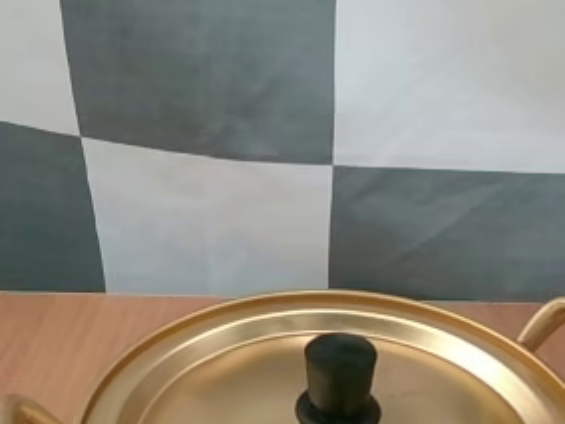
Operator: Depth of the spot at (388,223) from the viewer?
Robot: About 46.0 cm.
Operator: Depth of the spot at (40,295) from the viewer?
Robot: About 46.0 cm.
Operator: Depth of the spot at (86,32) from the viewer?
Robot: About 44.5 cm.
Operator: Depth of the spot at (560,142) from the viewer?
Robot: About 46.1 cm.
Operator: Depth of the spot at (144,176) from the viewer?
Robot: About 47.6 cm.
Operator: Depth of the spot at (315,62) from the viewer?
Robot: About 44.5 cm.
